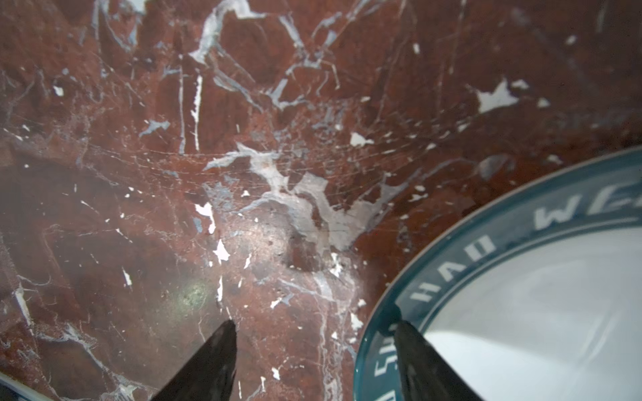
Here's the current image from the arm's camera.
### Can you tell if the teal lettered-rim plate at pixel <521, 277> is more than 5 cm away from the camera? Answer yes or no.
Yes.

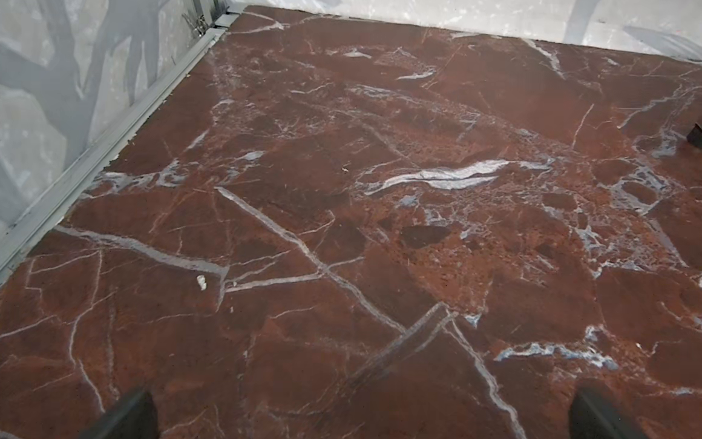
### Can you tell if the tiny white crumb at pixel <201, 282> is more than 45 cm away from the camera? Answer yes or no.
No.

